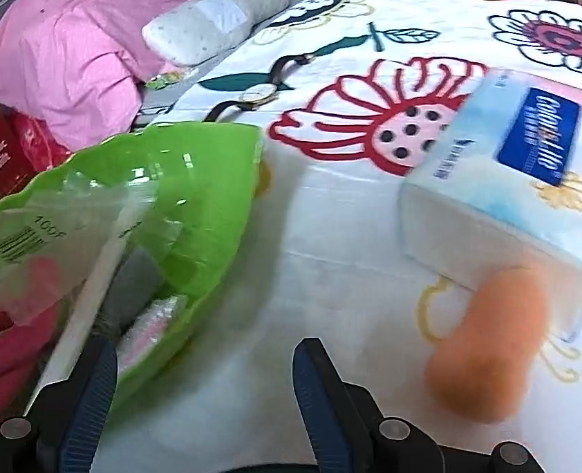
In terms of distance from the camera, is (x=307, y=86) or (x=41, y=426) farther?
(x=307, y=86)

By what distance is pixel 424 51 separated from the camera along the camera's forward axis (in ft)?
1.130

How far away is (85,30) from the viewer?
114.9 cm

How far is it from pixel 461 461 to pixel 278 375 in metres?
0.104

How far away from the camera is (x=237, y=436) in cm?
15.3

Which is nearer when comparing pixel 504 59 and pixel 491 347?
pixel 491 347

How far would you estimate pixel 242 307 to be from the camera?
19.8cm

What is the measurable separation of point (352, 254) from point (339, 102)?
0.486 feet

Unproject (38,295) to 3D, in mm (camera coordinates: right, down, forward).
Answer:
(-109, 26, 161)

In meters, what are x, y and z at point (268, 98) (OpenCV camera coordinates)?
(-0.015, -0.111, 0.331)

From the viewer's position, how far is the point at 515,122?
170mm

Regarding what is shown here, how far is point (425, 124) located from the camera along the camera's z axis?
0.267 meters

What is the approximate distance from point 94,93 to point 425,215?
1313mm

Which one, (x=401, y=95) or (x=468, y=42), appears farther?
(x=468, y=42)

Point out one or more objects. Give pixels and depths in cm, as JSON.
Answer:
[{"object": "tissue pack", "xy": [511, 175], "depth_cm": 14.9}]

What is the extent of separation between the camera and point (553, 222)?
0.133 m

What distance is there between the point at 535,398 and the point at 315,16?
469 millimetres

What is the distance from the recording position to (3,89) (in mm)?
1380
